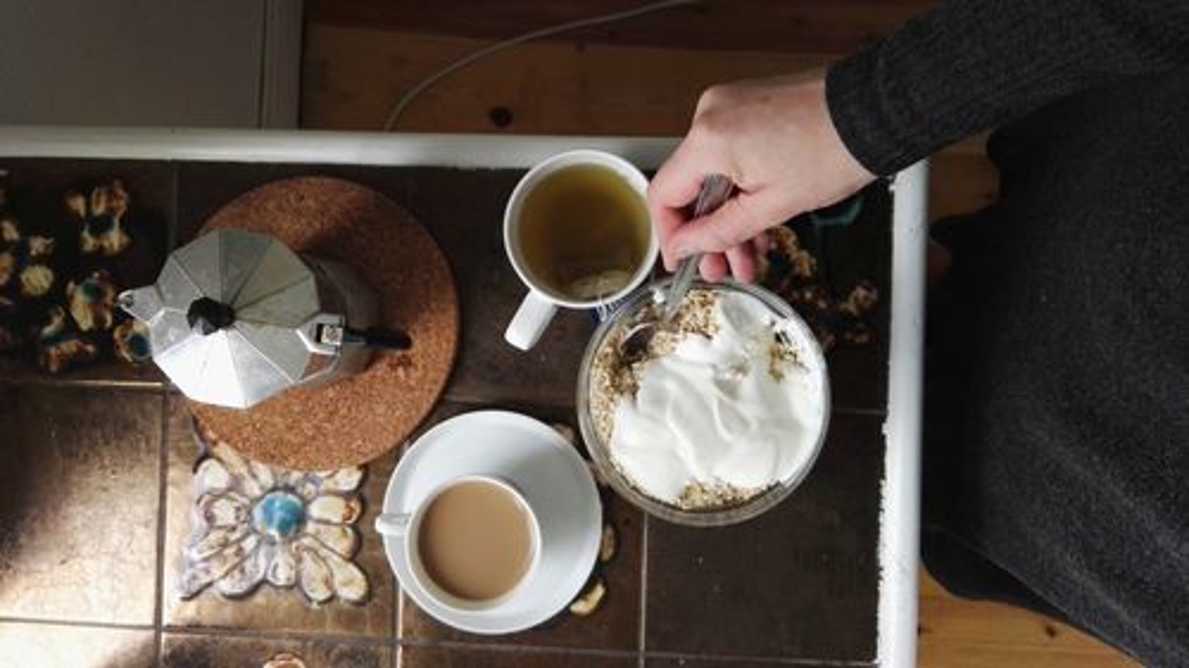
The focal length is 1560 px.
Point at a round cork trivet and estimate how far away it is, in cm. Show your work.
Location: (403, 305)
Opposite edges: (336, 467), (360, 186)
Size in pixels = √((360 - 336)² + (467 - 186)²) = 282 px
Actual size ≈ 18.0 cm
Distance = focal length · actual size / size in pixels = 1560 · 18.0 / 282 = 99.6 cm
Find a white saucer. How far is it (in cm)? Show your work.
Location: (538, 488)
Opposite edges: (448, 421), (569, 602)
Size in pixels = √((569 - 448)² + (602 - 421)²) = 218 px
Actual size ≈ 13.7 cm
Distance = focal length · actual size / size in pixels = 1560 · 13.7 / 218 = 98.0 cm
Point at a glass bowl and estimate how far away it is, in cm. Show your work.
Location: (624, 481)
Opposite edges: (586, 443), (823, 367)
Size in pixels = √((823 - 586)² + (443 - 367)²) = 249 px
Actual size ≈ 14.8 cm
Distance = focal length · actual size / size in pixels = 1560 · 14.8 / 249 = 92.7 cm
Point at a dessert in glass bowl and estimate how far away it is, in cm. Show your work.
Location: (705, 405)
Opposite edges: (586, 440), (823, 369)
Size in pixels = √((823 - 586)² + (440 - 369)²) = 247 px
Actual size ≈ 14.6 cm
Distance = focal length · actual size / size in pixels = 1560 · 14.6 / 247 = 92.2 cm
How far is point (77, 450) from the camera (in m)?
1.01
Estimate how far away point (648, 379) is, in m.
0.92
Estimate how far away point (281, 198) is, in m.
1.01
